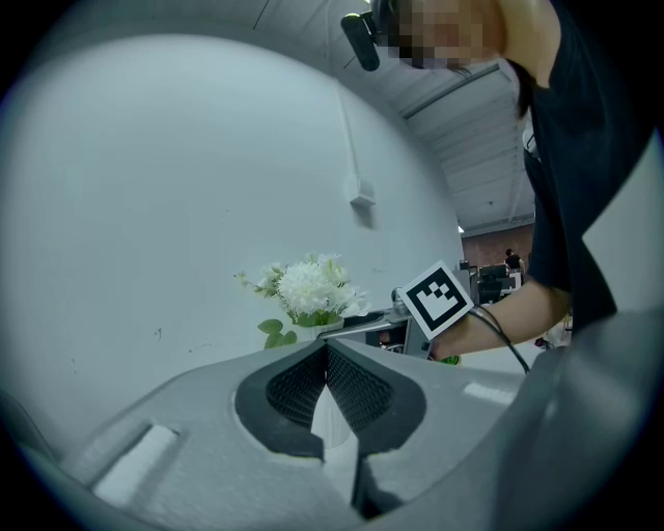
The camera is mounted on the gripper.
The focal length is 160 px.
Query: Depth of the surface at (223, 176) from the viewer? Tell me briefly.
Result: Somewhere near 27.3 centimetres.
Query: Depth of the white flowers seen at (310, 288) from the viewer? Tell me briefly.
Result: Somewhere near 16.8 centimetres.
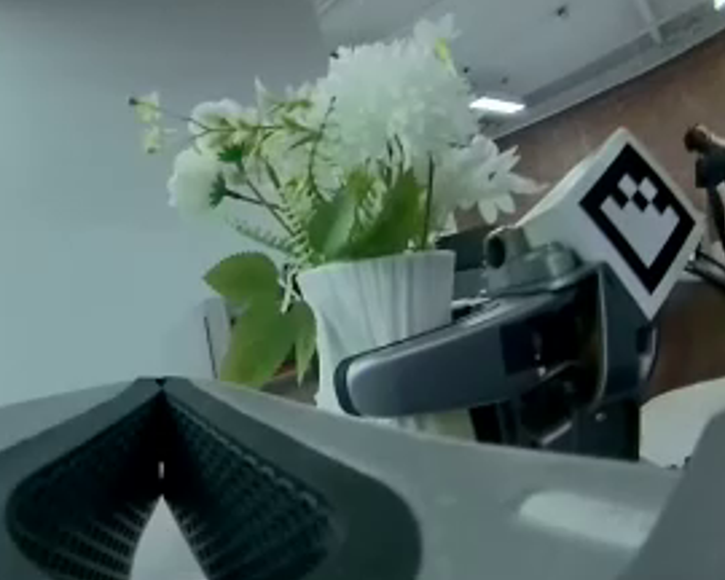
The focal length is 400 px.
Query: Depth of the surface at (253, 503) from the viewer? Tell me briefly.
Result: Somewhere near 7.8 centimetres.
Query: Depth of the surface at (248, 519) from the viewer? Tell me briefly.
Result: Somewhere near 7.9 centimetres.
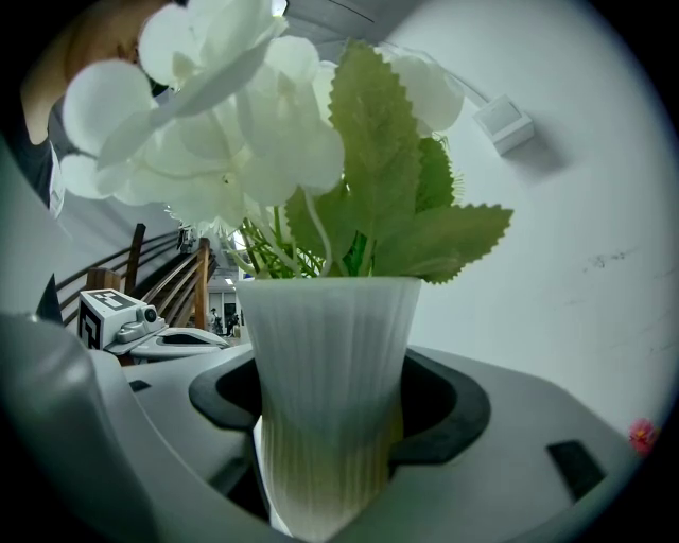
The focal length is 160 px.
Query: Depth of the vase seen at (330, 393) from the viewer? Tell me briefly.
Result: Somewhere near 6.5 centimetres.
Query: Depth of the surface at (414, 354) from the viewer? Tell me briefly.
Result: Somewhere near 8.3 centimetres.
